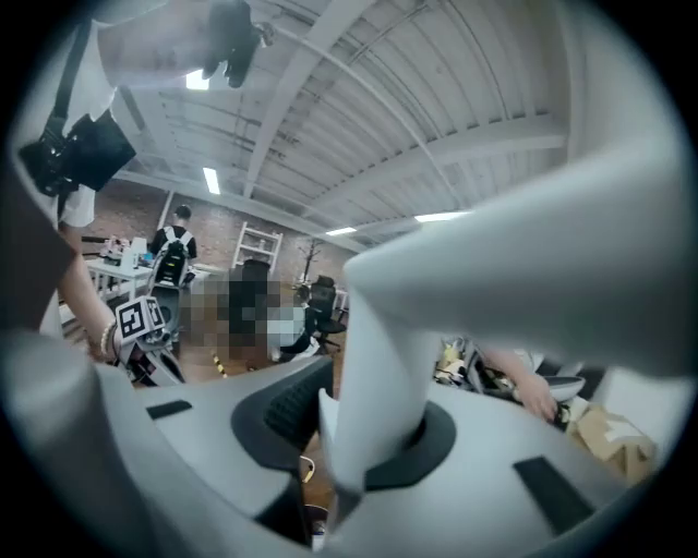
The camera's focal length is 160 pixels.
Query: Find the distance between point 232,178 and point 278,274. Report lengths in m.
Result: 2.778 m.
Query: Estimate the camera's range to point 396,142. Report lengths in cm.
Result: 175.0 cm.
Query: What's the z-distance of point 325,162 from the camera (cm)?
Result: 246.7 cm.
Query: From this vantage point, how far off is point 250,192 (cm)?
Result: 318.8 cm.
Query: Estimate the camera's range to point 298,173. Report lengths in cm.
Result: 286.7 cm.
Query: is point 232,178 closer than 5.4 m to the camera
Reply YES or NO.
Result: YES.
